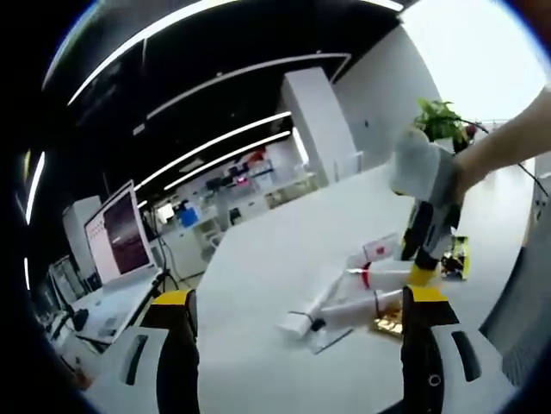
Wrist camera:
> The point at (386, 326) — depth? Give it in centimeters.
Roughly 18.1cm.
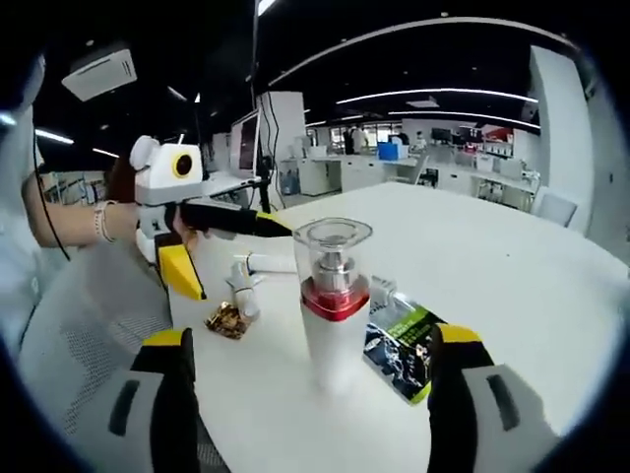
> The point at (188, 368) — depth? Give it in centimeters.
Roughly 6.5cm.
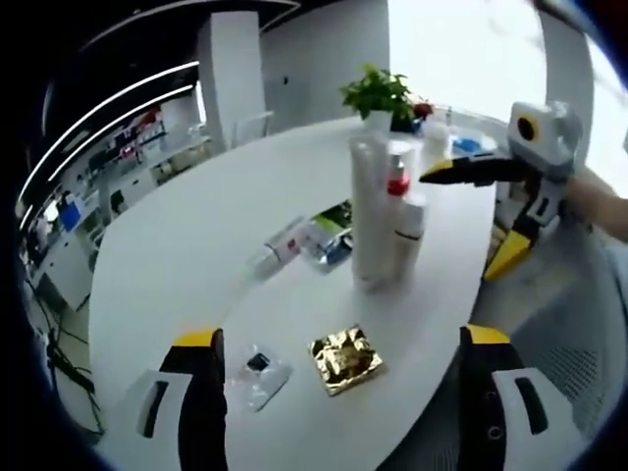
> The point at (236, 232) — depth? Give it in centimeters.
Roughly 36.6cm.
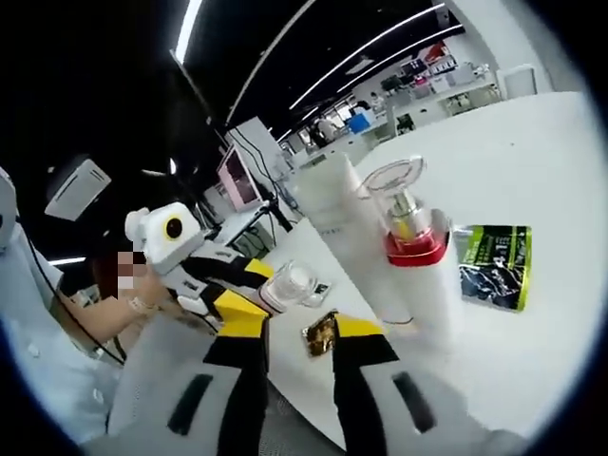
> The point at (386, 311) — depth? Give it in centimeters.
Roughly 15.5cm.
